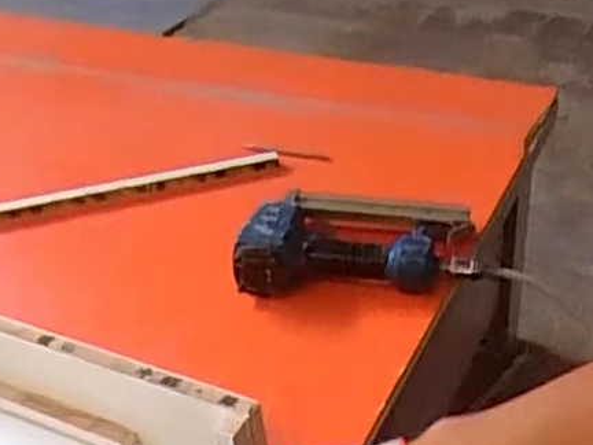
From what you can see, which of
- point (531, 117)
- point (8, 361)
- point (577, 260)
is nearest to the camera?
point (8, 361)

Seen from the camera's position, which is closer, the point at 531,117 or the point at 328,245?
the point at 328,245

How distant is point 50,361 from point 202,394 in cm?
14.5

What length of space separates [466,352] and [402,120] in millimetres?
474

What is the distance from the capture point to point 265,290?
2.861ft

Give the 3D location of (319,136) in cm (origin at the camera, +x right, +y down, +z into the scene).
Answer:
(3.1, -11.4, 113.0)

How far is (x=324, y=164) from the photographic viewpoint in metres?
1.153

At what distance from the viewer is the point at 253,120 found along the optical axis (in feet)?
4.648

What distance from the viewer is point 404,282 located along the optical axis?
2.814ft

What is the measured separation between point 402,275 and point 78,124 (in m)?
0.787

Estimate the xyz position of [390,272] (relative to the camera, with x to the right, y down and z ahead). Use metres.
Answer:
(0.096, 0.051, 0.856)

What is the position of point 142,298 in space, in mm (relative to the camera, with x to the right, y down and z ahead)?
(-201, 100, 1120)

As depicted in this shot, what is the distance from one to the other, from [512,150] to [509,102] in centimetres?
7.5

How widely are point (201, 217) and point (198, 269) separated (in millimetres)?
76

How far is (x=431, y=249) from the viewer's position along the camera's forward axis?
0.842 m

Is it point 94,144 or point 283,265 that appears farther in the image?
point 94,144

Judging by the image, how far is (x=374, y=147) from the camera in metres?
1.180

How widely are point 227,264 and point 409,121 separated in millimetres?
329

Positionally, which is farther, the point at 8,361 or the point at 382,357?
the point at 382,357

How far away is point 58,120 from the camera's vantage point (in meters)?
1.450

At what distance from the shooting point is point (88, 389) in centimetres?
69.6

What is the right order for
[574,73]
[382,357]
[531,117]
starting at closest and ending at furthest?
[382,357]
[531,117]
[574,73]

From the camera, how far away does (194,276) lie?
1132mm
